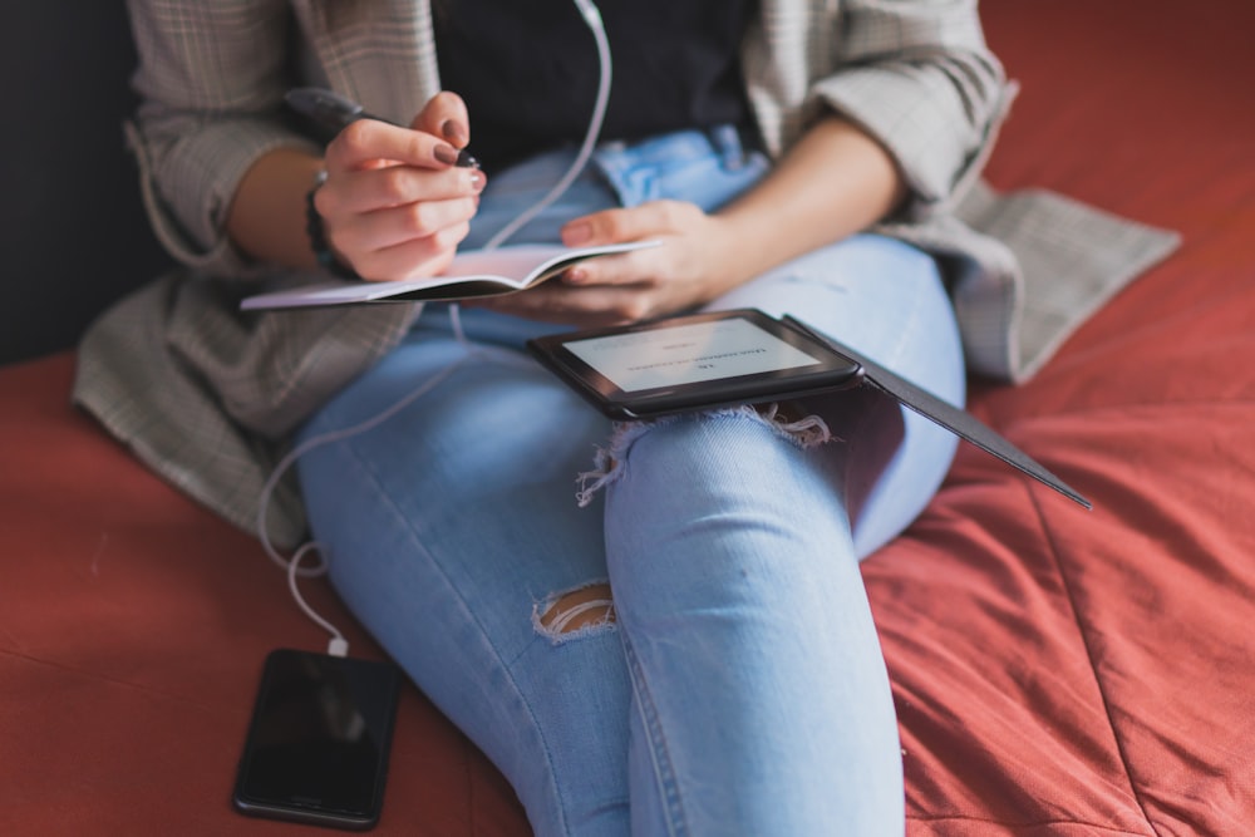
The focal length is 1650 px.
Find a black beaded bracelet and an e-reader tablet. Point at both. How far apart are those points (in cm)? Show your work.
Black beaded bracelet: at (320, 235), depth: about 101.5 cm
E-reader tablet: at (743, 374), depth: about 87.7 cm
Difference across the image: about 26.6 cm
Depth difference = 101.5 - 87.7 = 13.8 cm
Total distance = sqrt(difference across the image^2 + depth difference^2) = sqrt(26.6^2 + 13.8^2) = 30.0 cm
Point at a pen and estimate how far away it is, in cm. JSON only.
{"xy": [344, 114], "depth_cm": 96.0}
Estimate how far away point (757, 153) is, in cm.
121.1
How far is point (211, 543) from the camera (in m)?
1.057
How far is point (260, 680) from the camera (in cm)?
95.6
